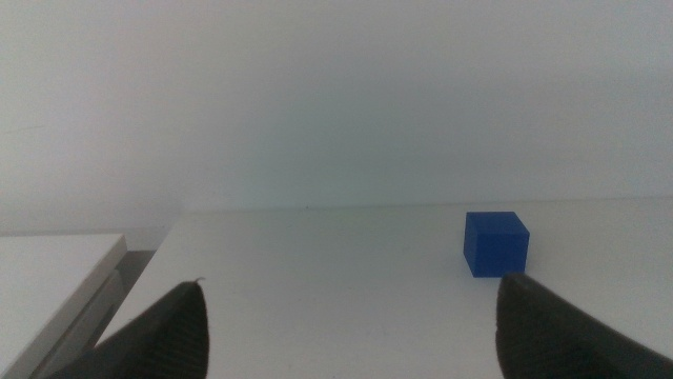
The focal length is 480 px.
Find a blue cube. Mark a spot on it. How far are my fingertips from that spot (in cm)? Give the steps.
Where the fingertips would meet: at (352, 314), depth: about 11.9 cm
Blue cube: at (496, 232), depth: about 46.2 cm
Ahead = object depth - fingertip depth = 46.2 - 11.9 = 34.3 cm
Right of the fingertips: about 15.1 cm
Down from the fingertips: about 1.0 cm
Total distance = sqrt(ahead^2 + right^2 + down^2) = sqrt(34.3^2 + 15.1^2 + 1.0^2) = 37.5 cm
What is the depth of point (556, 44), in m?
0.57
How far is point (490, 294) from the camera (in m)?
0.46
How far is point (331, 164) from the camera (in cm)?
62.8
